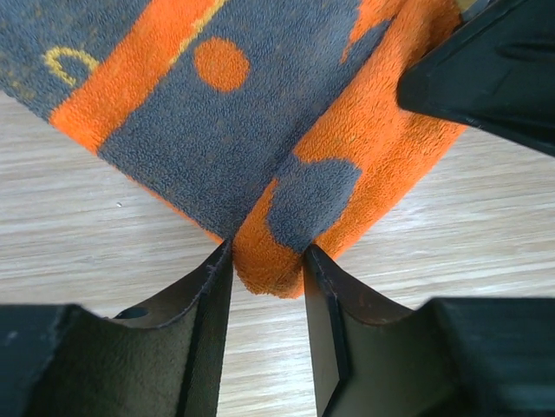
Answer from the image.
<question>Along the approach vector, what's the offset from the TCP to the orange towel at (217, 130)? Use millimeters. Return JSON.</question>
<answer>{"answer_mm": 26}</answer>
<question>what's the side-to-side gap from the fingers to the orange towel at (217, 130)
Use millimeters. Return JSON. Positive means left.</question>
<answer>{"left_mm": 20}</answer>
